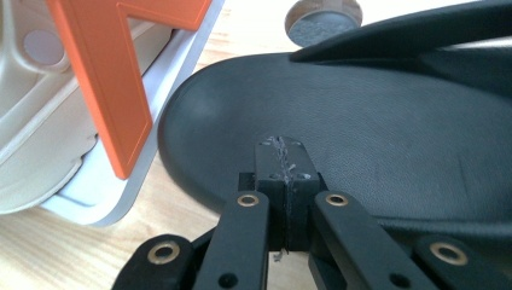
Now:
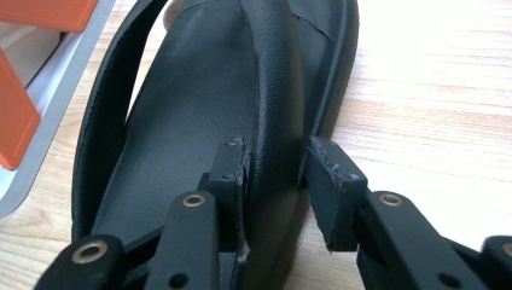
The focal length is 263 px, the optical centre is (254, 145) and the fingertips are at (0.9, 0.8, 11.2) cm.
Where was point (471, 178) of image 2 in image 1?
out of view
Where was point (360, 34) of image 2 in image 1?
out of view
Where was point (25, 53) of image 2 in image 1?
[142, 49]
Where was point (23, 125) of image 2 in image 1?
[138, 131]
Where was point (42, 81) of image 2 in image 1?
[155, 77]
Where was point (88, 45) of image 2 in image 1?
[199, 44]
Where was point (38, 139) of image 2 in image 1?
[147, 147]
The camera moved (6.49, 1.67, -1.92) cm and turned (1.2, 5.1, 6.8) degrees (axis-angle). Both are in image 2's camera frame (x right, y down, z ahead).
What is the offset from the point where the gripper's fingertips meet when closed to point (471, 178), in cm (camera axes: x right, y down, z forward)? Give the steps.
Match in image 1: out of view, so can't triangulate
Estimated depth ≈ 11.9 cm
Right of the camera = (x - centre x) * depth / focal length = (471 - 254) * 11.9 / 263 = 9.8 cm
Down from the camera = (y - centre y) * depth / focal length = (178 - 145) * 11.9 / 263 = 1.5 cm
Offset = (right, down, depth) - fingertips = (9.8, 1.5, 11.9) - (0.9, 0.8, 11.2) = (8.9, 0.7, 0.7) cm
Between the fingers? no
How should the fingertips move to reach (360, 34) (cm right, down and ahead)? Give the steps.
Match in image 1: out of view, so can't triangulate
Estimated depth ≈ 15.8 cm
Right of the camera = (x - centre x) * depth / focal length = (360 - 254) * 15.8 / 263 = 6.4 cm
Down from the camera = (y - centre y) * depth / focal length = (34 - 145) * 15.8 / 263 = -6.7 cm
Offset = (right, down, depth) - fingertips = (6.4, -6.7, 15.8) - (0.9, 0.8, 11.2) = (5.5, -7.5, 4.6) cm
Between the fingers? no
